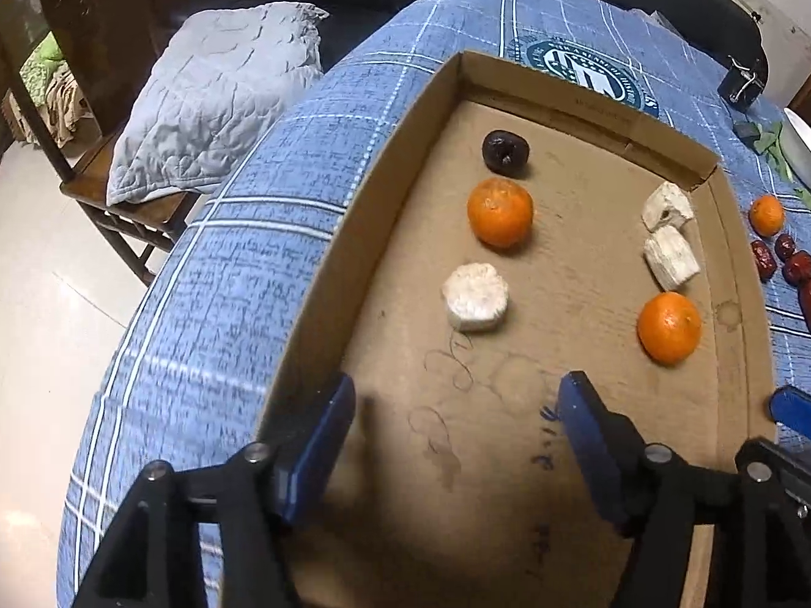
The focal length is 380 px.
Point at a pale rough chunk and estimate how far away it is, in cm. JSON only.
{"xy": [476, 291], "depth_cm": 14.0}
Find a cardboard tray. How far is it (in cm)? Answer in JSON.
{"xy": [455, 526], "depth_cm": 11.2}
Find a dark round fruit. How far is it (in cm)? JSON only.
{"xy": [503, 148], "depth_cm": 18.6}
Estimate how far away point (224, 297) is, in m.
0.130
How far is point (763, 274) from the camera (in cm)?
20.8
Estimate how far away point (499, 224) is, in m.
0.154
